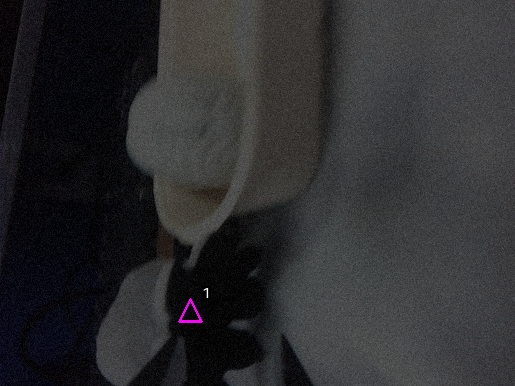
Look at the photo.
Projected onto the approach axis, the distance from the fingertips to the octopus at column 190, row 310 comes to 3.9 cm.
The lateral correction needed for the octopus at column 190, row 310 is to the left.
